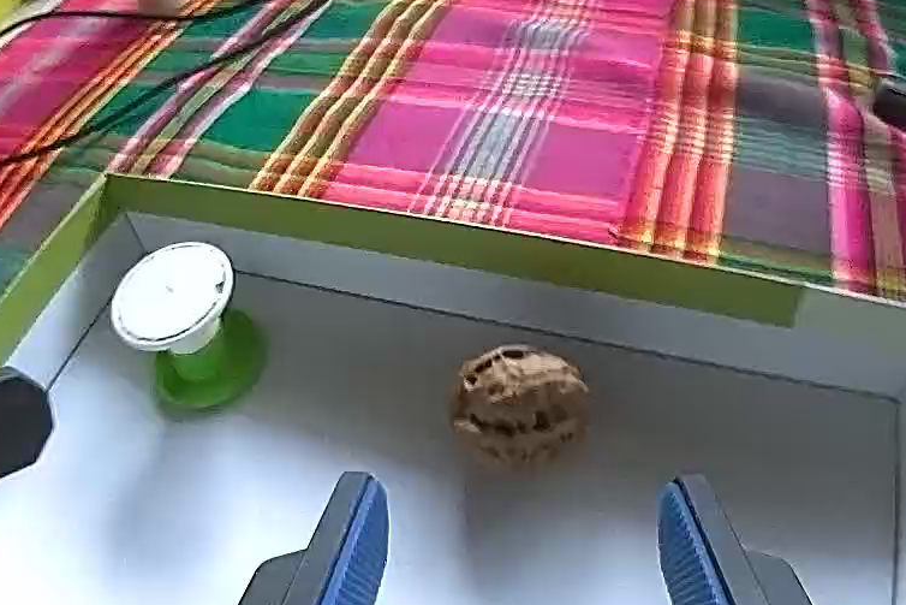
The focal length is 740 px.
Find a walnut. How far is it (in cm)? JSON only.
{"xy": [518, 403], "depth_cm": 15.5}
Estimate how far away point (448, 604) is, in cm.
15.1
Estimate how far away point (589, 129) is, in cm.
25.7
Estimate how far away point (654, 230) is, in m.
0.22
